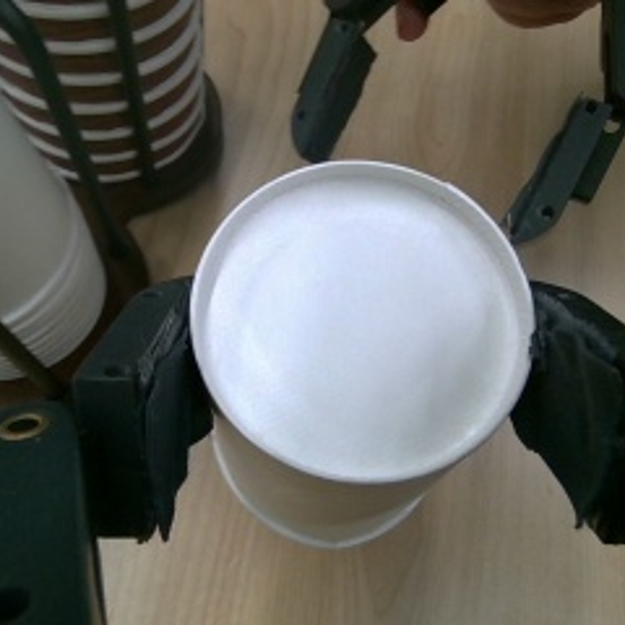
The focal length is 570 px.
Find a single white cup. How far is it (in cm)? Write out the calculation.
Location: (358, 352)
Edges: (226, 219), (462, 455)
Apparent size = √((462 − 226)² + (455 − 219)²) = 334 px
Physical size ≈ 5.1 cm
Depth = focal length × physical size / apparent size = 570 × 5.1 / 334 = 8.7 cm
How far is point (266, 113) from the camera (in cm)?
29.3
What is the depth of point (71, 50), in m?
0.186
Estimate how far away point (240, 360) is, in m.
0.085
